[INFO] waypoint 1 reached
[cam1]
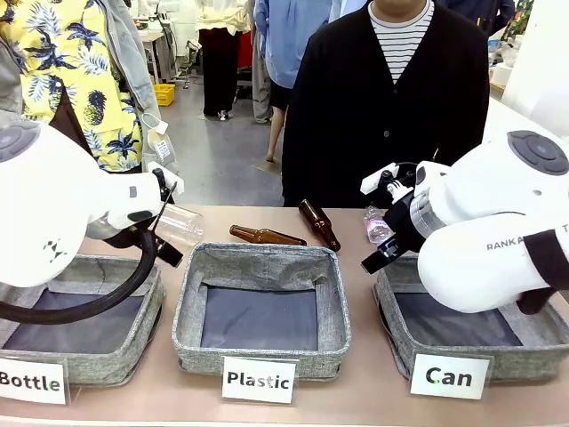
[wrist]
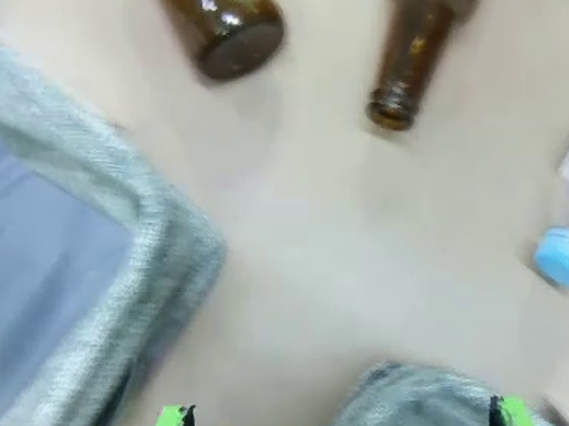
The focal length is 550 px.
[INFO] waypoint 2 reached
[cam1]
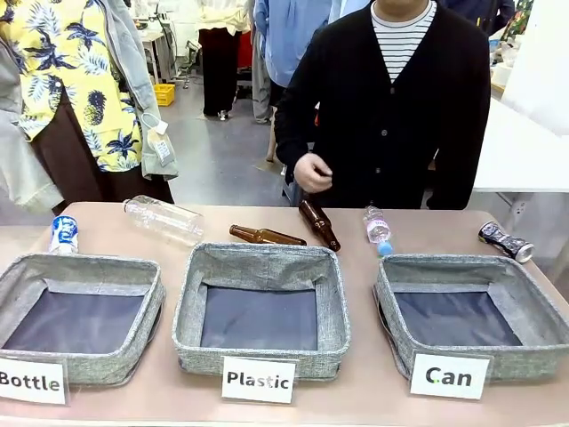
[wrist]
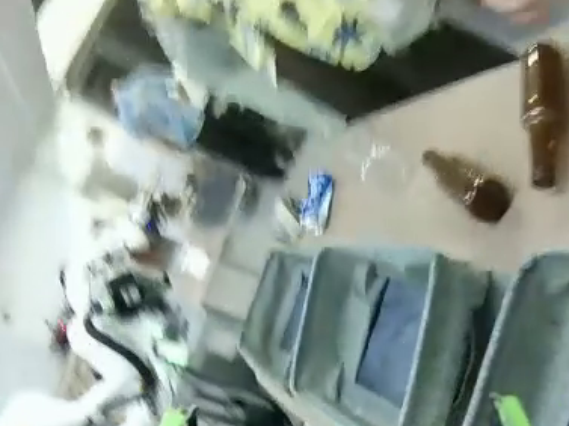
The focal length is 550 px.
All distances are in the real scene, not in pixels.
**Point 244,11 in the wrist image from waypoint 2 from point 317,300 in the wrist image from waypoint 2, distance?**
They're about 716 mm apart.

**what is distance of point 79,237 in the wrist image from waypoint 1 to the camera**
Maybe 277 mm.

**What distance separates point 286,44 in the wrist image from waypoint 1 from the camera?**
It's about 309 mm away.

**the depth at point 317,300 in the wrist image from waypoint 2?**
764 mm from the camera.

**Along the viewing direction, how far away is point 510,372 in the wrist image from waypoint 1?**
268 mm, roughly.

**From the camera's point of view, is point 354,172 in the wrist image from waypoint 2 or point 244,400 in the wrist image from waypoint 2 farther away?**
Point 244,400 in the wrist image from waypoint 2 is further away.

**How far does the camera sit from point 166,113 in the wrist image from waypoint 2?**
It's roughly 4044 mm from the lens.

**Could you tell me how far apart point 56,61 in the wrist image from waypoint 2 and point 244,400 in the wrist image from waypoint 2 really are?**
Looks like 3747 mm.

